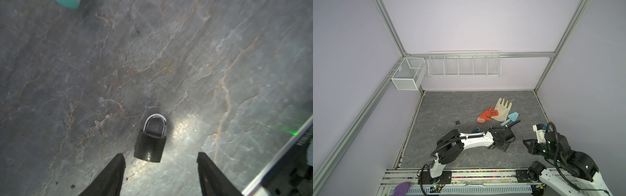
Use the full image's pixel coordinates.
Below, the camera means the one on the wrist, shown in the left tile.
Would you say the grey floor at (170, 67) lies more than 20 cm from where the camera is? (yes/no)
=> No.
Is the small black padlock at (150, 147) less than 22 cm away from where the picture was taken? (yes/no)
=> Yes.
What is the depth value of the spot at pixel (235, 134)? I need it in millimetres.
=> 149 mm.
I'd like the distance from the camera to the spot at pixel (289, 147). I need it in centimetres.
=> 16.0 cm.
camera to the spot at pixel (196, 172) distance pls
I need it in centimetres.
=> 14.6 cm.
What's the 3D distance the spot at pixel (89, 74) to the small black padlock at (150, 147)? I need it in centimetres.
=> 10.2 cm.
